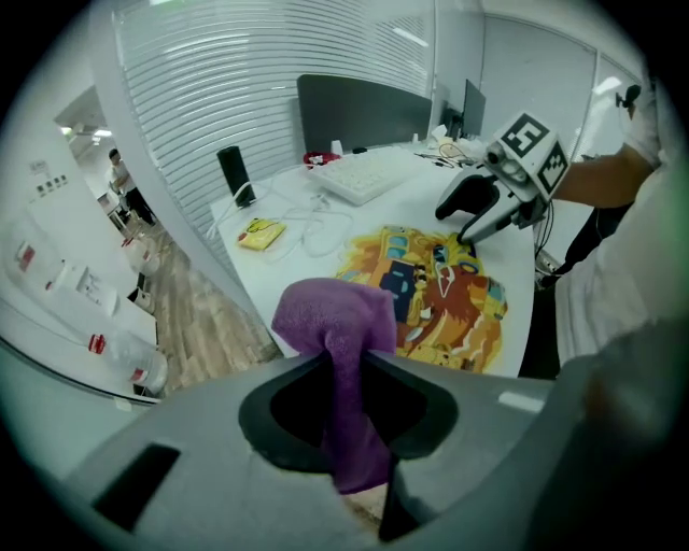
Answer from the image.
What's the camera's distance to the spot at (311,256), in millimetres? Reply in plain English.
196 mm from the camera.
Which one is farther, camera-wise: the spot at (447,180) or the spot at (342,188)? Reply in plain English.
Looks like the spot at (447,180).
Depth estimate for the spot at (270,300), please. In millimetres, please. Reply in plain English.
Around 159 mm.
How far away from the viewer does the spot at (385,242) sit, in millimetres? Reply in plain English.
Approximately 207 mm.
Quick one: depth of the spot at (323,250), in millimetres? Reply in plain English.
About 203 mm.
